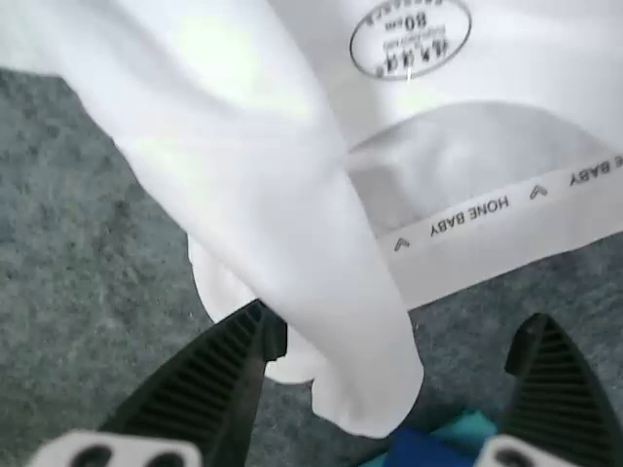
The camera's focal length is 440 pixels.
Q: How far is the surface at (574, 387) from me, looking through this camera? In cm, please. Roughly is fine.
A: 9 cm
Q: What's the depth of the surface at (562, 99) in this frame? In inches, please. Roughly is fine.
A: 5 in
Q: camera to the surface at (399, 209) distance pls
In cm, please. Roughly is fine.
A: 16 cm
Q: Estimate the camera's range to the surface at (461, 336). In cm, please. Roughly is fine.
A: 18 cm
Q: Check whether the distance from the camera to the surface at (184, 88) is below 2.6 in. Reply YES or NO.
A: NO
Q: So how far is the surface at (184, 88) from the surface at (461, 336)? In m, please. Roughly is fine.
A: 0.14 m
